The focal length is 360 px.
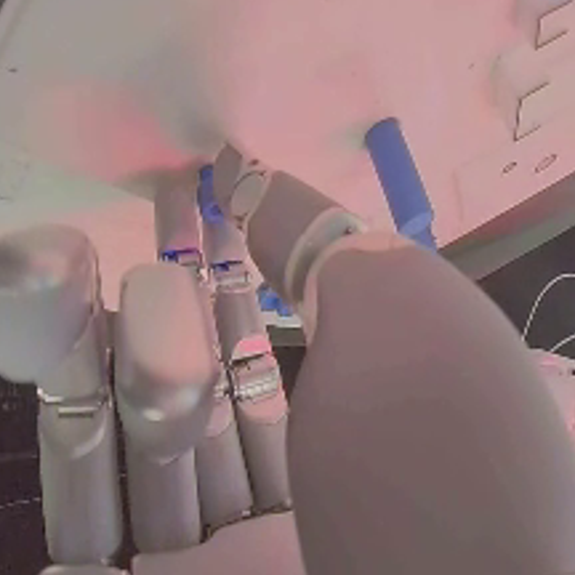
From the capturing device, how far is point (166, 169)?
130 mm

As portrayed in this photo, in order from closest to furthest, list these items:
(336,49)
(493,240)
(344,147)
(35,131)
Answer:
(35,131)
(336,49)
(344,147)
(493,240)

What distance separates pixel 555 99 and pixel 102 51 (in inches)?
7.75

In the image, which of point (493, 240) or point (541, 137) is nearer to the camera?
point (541, 137)

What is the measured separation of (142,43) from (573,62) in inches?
7.10

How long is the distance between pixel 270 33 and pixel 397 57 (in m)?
0.054

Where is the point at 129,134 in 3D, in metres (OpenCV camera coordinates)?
(-0.053, -0.041, 0.110)

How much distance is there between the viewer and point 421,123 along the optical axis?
164 mm

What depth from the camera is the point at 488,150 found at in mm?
204

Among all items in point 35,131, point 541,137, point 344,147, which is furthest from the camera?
point 541,137

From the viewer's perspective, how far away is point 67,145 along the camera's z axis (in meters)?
0.102

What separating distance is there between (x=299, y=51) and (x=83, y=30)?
0.066 meters

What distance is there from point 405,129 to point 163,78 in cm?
11.6

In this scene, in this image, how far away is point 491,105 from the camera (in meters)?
0.164

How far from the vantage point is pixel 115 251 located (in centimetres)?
18.5

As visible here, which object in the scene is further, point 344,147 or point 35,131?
point 344,147

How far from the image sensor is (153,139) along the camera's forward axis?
0.117 m

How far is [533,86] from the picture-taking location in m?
0.130

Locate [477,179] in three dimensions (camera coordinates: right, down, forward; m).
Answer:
(0.140, -0.065, 0.237)

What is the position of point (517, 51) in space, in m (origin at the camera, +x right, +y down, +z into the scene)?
(0.103, -0.088, 0.129)

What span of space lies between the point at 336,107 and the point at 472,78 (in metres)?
0.070

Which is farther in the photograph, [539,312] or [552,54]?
[539,312]

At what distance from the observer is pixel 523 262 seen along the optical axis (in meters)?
0.687
